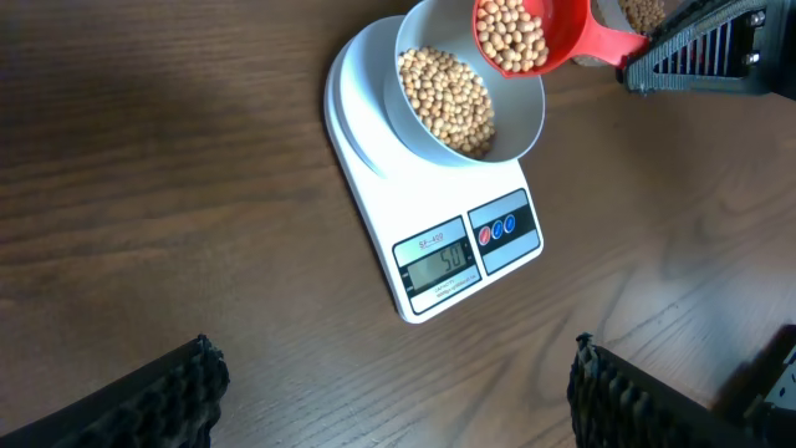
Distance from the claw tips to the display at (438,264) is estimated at 22 cm.
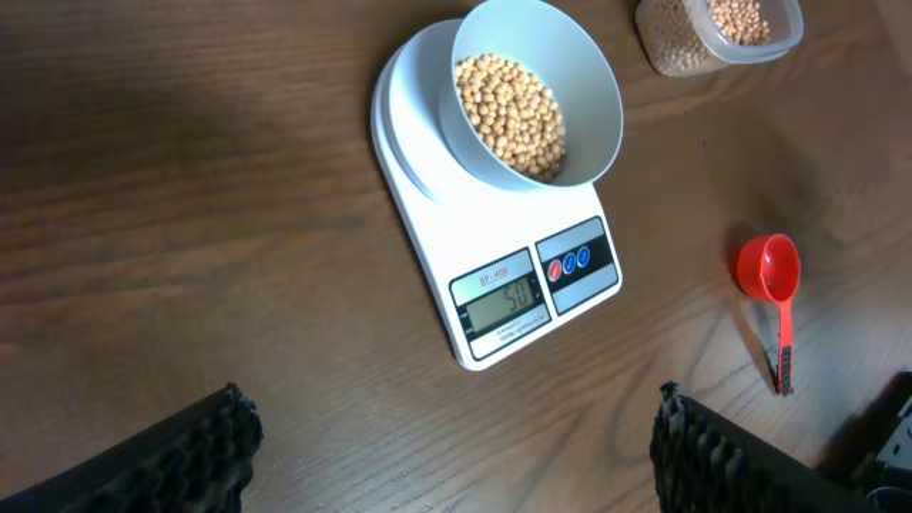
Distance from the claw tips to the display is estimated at 22 cm.
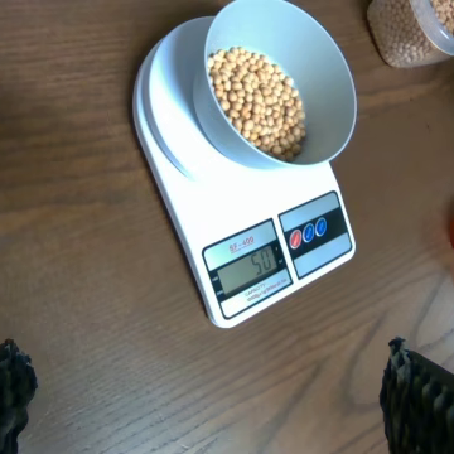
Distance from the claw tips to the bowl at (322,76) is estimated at 28 cm.
